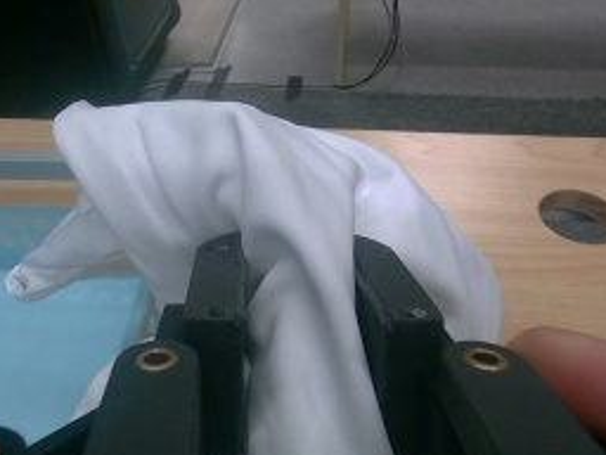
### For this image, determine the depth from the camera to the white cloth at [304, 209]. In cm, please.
Estimated at 9.6 cm.

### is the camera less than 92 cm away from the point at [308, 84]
no

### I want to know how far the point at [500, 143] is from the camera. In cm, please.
40.5 cm or so.

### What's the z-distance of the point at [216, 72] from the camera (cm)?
That's 175.4 cm.

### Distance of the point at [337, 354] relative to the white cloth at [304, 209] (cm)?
2.8 cm

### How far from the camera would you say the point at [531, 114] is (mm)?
Depth: 1536 mm.

